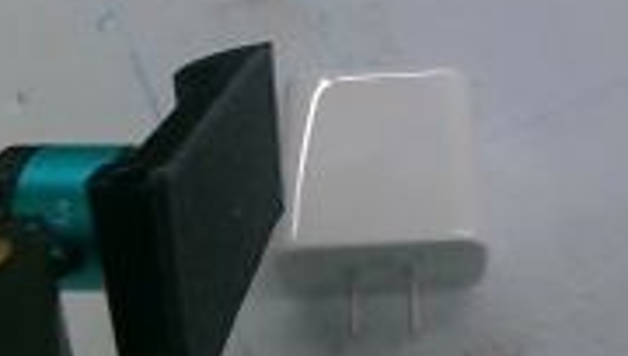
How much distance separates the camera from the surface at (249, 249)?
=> 0.097 meters.
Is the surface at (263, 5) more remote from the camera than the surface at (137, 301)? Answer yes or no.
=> Yes.
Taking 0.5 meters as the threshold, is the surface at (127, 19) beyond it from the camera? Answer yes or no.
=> No.
